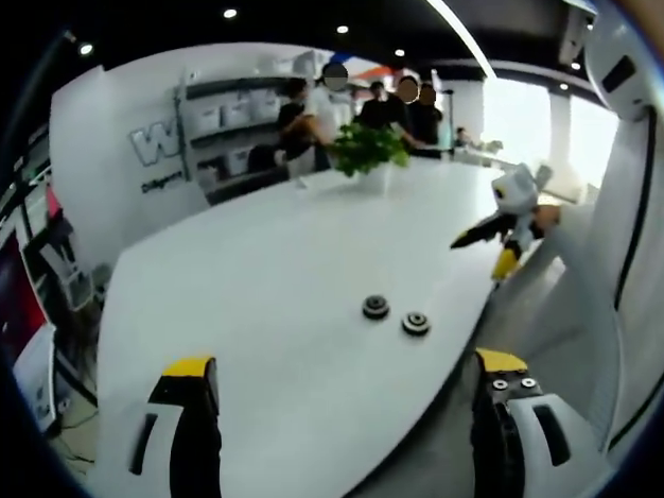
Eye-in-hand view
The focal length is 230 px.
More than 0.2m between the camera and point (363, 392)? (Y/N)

Y.

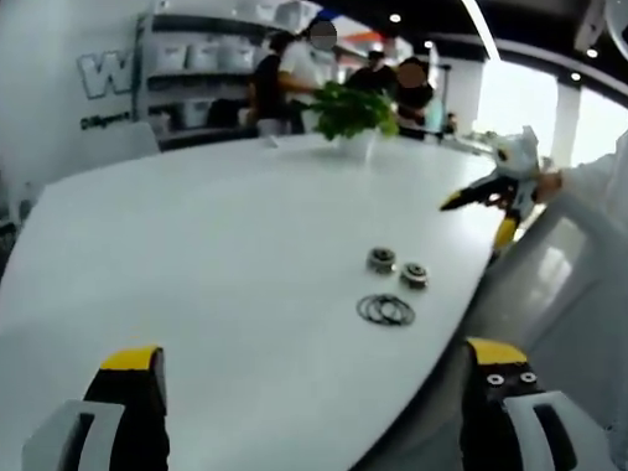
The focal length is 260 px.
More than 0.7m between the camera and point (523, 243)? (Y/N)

N.

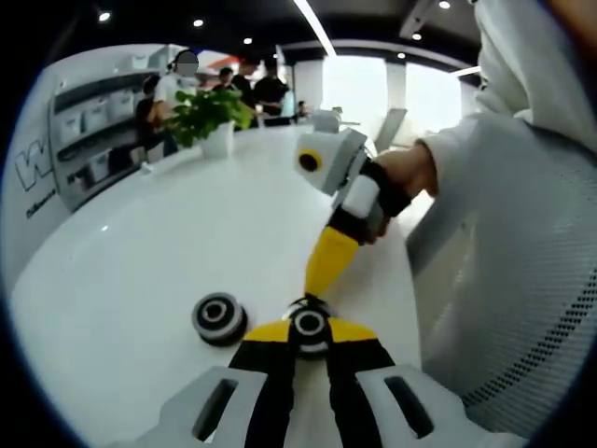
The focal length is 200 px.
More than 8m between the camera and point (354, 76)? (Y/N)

N.

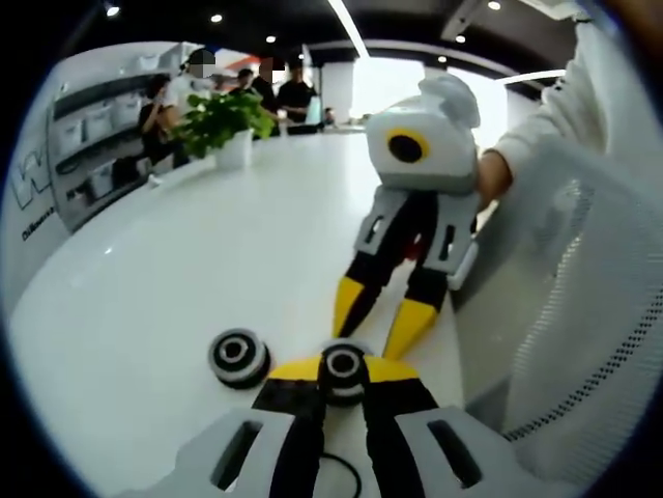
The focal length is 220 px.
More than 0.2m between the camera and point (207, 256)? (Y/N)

Y.

